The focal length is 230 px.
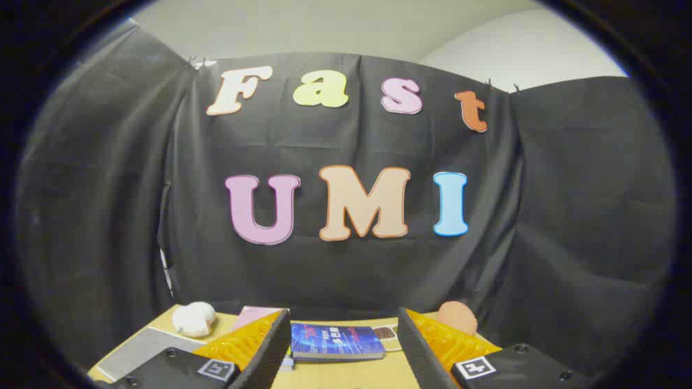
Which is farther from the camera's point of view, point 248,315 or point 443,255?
point 443,255

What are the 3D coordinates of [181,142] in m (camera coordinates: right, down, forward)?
(-0.749, -0.304, 0.823)

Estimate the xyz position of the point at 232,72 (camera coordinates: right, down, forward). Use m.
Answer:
(-0.560, -0.726, 0.871)

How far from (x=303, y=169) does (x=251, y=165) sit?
0.21 meters

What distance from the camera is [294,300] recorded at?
82.5cm

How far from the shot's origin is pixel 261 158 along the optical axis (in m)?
0.86

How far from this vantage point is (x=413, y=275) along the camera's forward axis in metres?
0.88

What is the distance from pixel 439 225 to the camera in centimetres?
91.4

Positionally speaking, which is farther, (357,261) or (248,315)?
(357,261)

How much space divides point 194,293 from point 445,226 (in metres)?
1.21

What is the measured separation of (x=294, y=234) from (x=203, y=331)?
54.0 cm

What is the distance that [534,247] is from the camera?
0.78m

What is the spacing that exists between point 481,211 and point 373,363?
2.832ft

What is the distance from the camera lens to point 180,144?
2.694 ft

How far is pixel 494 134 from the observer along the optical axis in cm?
98.2

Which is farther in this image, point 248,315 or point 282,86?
point 282,86

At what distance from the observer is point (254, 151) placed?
0.86m

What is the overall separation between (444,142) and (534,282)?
0.88 meters

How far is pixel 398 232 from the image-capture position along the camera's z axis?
0.89 meters

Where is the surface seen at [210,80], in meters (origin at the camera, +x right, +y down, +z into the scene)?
(-0.681, -0.695, 0.857)

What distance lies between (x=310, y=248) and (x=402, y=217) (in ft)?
1.30
